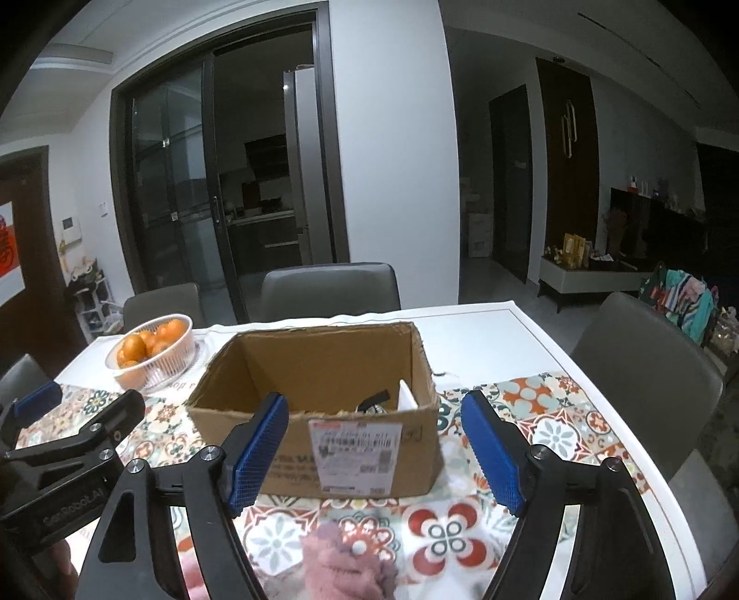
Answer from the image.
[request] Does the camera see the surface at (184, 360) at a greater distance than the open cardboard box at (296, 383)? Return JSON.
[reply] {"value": true}
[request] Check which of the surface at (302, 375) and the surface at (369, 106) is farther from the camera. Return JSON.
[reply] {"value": "surface at (369, 106)"}
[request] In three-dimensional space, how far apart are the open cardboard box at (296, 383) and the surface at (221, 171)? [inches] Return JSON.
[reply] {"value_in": 147.1}
